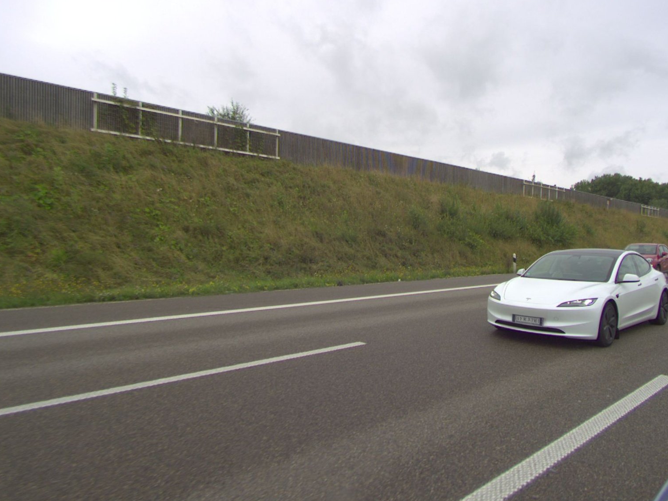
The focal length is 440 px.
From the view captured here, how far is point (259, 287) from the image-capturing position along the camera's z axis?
14.5 m

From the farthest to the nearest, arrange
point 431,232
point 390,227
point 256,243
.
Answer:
point 431,232
point 390,227
point 256,243

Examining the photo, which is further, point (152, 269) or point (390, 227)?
point (390, 227)

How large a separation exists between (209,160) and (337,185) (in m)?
8.39

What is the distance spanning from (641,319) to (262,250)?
14105mm

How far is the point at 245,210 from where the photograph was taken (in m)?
21.0

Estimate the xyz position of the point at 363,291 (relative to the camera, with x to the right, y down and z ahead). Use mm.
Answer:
(900, 1180, 13151)

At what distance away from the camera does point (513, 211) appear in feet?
116

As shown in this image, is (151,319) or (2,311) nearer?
(151,319)

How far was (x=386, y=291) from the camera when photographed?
13.0 metres

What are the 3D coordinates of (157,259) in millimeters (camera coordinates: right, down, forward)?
(-6301, 300, 15889)

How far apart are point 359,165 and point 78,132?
1845cm

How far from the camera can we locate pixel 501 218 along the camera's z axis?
3199 centimetres

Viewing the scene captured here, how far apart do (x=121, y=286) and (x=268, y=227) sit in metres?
8.75

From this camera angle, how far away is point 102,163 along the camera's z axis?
19.0m

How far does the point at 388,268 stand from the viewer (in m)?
21.5

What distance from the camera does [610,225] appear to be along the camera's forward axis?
2018 inches

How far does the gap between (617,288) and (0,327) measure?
1001cm

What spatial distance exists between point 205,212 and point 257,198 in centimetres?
379

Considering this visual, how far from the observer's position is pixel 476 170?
4217 cm

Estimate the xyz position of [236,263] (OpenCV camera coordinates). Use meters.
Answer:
(-3.83, 0.50, 17.47)

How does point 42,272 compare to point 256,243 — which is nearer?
point 42,272

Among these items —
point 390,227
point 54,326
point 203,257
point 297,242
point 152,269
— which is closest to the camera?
point 54,326
